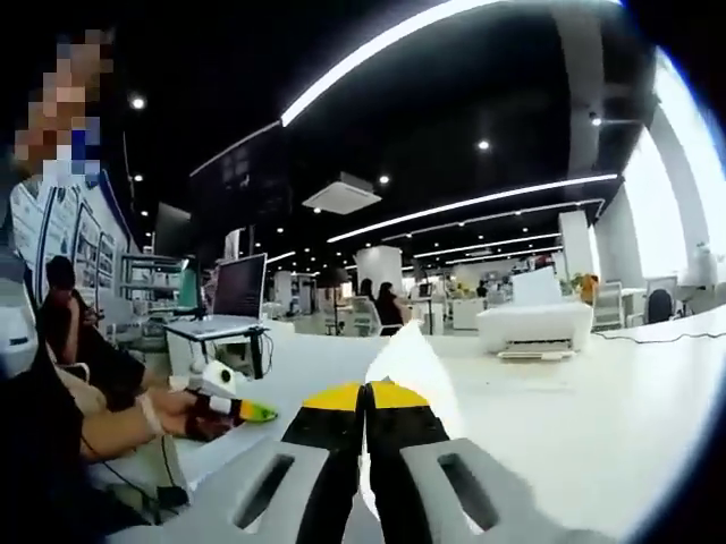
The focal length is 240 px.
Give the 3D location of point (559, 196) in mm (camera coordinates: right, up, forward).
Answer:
(4063, 1629, 3509)

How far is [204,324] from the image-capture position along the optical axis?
0.68 m

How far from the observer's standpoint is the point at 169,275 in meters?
3.58

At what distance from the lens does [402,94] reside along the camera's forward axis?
188.6cm

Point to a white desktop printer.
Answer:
(532, 326)

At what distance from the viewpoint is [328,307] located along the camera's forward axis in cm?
507.5

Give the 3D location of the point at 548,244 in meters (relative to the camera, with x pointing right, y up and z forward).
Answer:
(4.697, 0.787, 4.716)

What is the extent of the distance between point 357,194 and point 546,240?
491.5 cm

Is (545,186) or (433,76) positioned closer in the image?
(433,76)

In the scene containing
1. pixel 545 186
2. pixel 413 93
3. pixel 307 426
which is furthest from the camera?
pixel 545 186

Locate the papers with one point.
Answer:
(398,354)

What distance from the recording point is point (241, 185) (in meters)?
0.77

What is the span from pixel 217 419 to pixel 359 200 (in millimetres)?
3668

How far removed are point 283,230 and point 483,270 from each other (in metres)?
4.81

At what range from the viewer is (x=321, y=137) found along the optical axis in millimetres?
2530

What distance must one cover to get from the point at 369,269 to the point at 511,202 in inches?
137.45

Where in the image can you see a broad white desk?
[591, 397]

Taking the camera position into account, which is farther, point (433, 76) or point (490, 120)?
point (490, 120)

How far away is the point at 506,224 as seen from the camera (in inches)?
199.68

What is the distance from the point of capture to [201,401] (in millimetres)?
253
